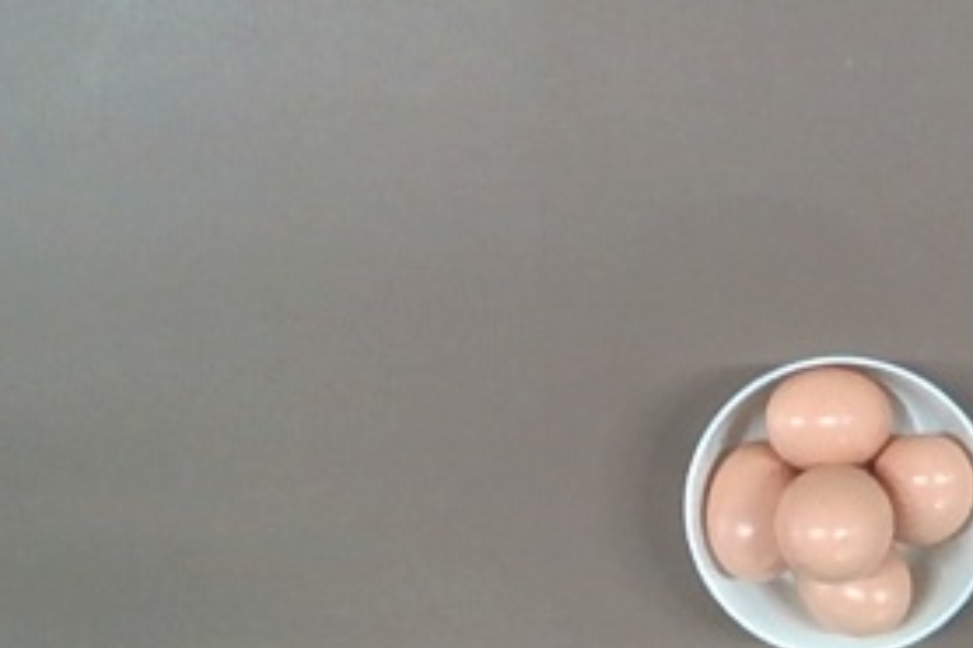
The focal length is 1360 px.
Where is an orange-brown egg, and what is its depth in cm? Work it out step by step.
Position in the image: (747, 481)
Endpoints: (738, 579), (754, 443)
Size in the image = √((754 − 738)² + (579 − 443)²) = 137 px
Physical size ≈ 5.3 cm
Depth = focal length × physical size ÷ size in the image = 1360 × 5.3 ÷ 137 = 52.6 cm
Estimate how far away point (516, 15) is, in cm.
54.1
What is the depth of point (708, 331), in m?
0.56
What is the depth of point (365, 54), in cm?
54.8
